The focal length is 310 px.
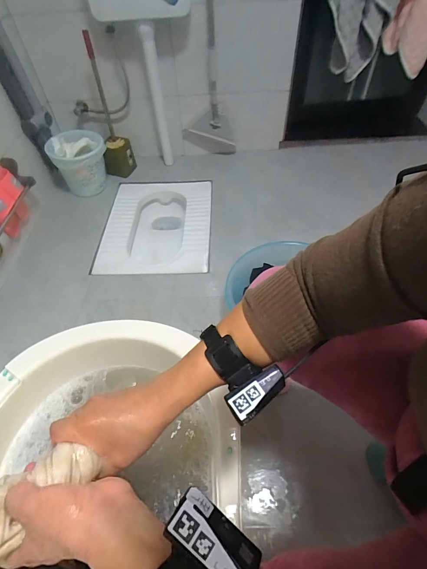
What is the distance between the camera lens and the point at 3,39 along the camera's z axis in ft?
3.516

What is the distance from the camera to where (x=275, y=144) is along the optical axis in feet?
5.015

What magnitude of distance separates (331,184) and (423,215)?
1.442m

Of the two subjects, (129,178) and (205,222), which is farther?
(129,178)

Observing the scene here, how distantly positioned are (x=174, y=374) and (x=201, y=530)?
15.3cm

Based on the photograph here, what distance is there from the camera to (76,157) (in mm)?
1287

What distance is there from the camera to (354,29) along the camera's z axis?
1259mm

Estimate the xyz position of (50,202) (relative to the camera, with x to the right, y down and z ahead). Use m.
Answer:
(-0.689, -0.347, 1.310)

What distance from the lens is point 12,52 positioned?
111.0 centimetres

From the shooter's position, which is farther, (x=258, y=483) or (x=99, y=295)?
(x=99, y=295)

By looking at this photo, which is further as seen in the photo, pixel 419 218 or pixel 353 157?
pixel 353 157

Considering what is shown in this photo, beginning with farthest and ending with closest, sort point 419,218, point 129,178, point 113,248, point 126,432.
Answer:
point 129,178, point 113,248, point 126,432, point 419,218

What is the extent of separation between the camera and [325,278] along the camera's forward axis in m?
0.297

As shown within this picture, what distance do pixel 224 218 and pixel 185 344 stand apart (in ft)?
2.492

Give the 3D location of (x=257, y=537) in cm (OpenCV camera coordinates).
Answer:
(9.0, 51.1, 62.5)

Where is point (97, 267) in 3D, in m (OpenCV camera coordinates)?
(-0.438, -0.063, 1.171)

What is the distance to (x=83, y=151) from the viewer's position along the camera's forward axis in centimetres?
128.5

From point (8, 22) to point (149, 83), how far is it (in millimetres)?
528

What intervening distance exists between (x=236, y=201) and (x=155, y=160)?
0.494 meters

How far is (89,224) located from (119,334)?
845 mm

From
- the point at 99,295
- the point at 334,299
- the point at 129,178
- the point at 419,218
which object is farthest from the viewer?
the point at 129,178

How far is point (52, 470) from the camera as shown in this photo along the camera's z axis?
0.989 ft

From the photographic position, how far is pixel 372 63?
4.616 ft
